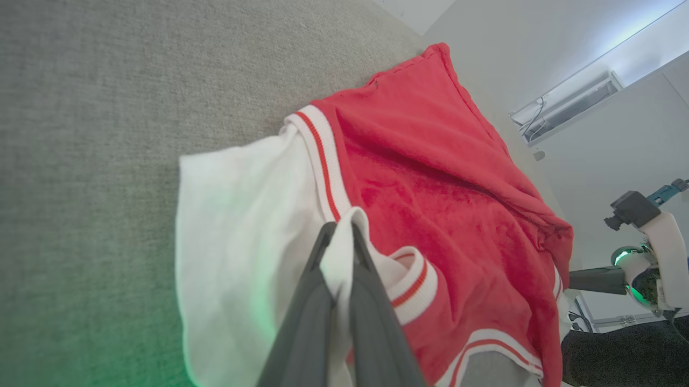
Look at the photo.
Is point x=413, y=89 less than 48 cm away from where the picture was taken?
Yep
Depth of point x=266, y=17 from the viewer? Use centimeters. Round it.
14
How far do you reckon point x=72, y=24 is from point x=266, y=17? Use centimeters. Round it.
9
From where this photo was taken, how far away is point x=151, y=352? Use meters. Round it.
0.07
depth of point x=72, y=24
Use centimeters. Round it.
9
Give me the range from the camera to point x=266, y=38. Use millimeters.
136
